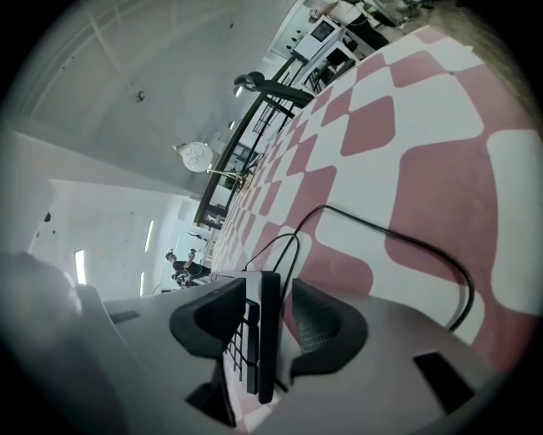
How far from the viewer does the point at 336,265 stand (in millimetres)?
88

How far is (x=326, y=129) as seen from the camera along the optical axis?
173 millimetres

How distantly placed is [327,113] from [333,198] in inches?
7.48

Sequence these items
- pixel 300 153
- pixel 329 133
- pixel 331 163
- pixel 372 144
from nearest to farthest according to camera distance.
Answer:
pixel 372 144, pixel 331 163, pixel 329 133, pixel 300 153

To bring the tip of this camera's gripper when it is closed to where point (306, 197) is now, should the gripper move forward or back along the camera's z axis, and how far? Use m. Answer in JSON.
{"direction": "forward", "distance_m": 0.045}

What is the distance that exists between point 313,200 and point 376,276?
0.097 meters

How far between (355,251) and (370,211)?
31 mm

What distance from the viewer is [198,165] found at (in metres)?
0.500

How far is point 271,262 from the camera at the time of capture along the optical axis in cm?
16.1

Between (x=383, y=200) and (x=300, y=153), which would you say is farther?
(x=300, y=153)

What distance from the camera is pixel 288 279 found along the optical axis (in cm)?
12.4

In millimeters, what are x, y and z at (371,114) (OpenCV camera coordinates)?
(118, -120, 103)

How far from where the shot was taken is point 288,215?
0.171 meters

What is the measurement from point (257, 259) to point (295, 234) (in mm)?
90

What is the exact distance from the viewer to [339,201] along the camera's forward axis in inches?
4.28

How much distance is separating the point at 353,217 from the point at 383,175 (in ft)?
0.138

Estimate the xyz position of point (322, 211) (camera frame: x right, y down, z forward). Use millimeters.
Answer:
(52, -5, 122)

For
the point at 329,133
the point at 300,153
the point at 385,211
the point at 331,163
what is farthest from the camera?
the point at 300,153

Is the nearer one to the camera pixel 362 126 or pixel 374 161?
pixel 374 161

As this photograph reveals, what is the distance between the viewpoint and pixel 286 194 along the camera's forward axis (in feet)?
0.650

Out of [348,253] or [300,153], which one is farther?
[300,153]

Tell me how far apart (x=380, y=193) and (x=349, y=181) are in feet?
0.109

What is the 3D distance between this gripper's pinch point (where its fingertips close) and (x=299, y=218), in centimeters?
7.7

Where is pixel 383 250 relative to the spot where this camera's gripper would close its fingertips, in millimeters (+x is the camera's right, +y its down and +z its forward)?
(78, -32, -43)

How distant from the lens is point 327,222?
11.2cm

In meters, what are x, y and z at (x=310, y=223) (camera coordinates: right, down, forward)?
(0.042, 0.008, 0.129)
